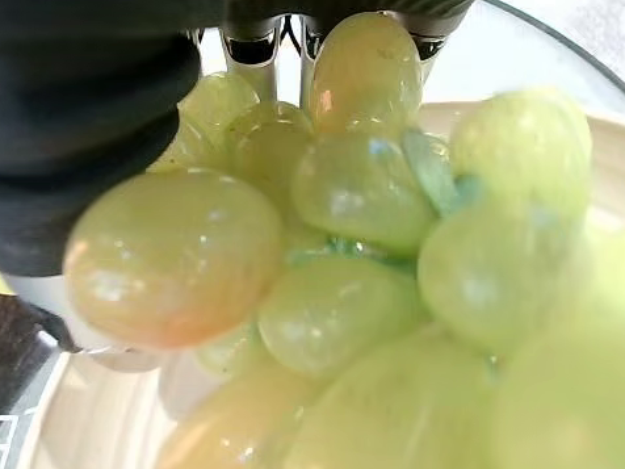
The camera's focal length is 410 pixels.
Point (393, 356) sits 84 mm from the camera.
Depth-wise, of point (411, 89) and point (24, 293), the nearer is point (24, 293).
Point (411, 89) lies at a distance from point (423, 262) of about 38 mm.
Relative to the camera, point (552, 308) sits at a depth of 81 mm.
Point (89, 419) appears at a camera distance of 134 mm.
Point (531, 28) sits 214 mm from the camera.
